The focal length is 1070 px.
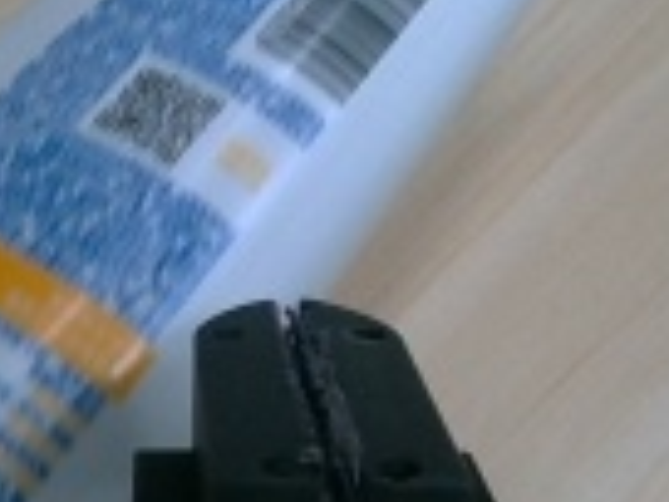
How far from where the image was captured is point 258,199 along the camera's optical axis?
133 millimetres

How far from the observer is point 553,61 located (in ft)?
0.667

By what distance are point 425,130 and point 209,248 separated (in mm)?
36

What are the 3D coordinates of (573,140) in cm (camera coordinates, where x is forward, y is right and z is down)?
(19.6, 4.1, -1.9)

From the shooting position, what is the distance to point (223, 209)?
0.131 meters

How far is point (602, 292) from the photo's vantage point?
7.17 inches

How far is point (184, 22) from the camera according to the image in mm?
142

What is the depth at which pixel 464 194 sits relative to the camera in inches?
7.26

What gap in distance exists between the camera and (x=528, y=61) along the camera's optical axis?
202 millimetres

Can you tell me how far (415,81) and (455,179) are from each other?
4.2cm

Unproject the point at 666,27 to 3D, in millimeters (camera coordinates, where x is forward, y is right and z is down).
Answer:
(214, 61, -42)

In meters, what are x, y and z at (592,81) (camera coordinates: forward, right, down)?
(0.203, 0.046, -0.030)

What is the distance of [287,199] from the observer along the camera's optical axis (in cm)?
13.5

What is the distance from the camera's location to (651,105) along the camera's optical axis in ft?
0.668
